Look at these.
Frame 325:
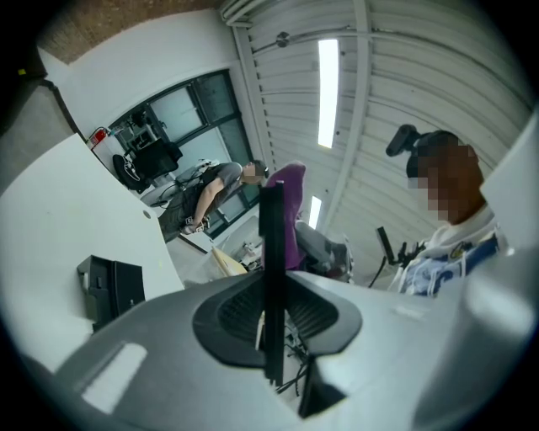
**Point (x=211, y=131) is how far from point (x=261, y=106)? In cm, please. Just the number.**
108

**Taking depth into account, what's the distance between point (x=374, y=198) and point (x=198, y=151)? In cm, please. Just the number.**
316

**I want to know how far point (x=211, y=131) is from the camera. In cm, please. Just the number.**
210

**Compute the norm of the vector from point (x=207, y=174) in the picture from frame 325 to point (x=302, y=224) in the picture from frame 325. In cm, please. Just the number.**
103

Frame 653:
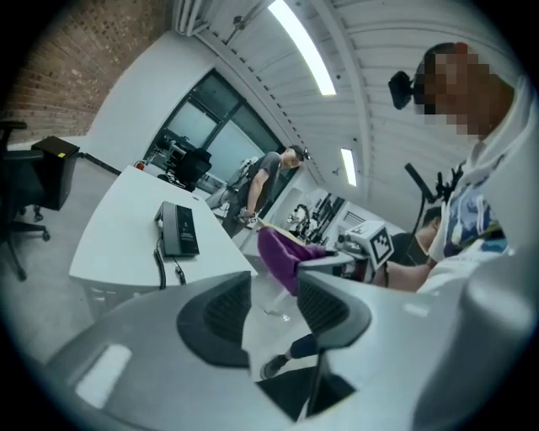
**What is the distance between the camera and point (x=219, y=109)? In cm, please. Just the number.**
206

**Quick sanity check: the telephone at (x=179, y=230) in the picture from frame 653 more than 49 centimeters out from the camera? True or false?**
False

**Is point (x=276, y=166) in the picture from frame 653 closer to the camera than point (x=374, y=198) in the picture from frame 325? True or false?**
True

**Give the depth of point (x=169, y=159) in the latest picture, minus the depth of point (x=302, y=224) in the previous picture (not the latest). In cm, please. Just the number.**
181

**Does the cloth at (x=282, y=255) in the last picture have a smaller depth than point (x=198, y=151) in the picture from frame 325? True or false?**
True

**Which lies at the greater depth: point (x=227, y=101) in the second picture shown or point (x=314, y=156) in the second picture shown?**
point (x=314, y=156) in the second picture shown

